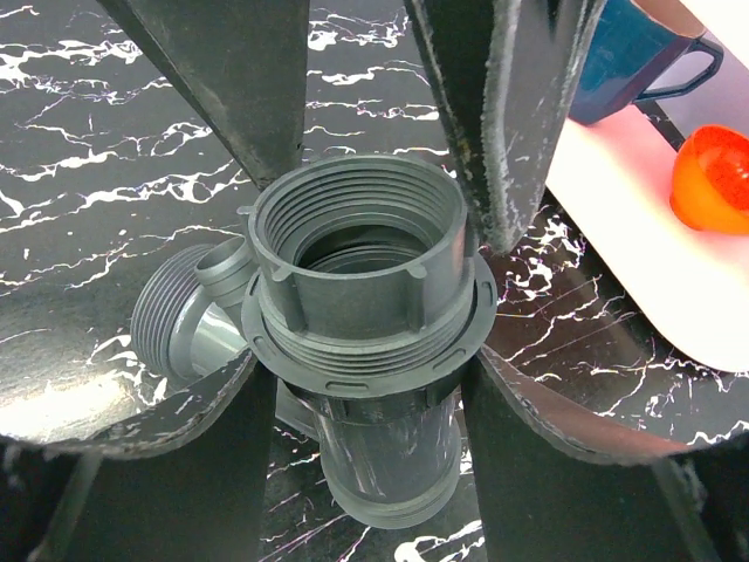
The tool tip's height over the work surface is 15.6 centimeters.
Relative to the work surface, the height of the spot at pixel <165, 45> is 20.4 centimeters.
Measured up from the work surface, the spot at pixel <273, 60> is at 19.7 centimeters.
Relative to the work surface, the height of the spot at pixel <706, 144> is 7.8 centimeters.
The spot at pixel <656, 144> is 2.9 centimeters above the work surface.
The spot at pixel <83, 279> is 0.0 centimeters above the work surface.
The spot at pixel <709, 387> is 0.0 centimeters above the work surface.
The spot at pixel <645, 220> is 2.7 centimeters above the work surface.
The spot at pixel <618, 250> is 2.0 centimeters above the work surface.
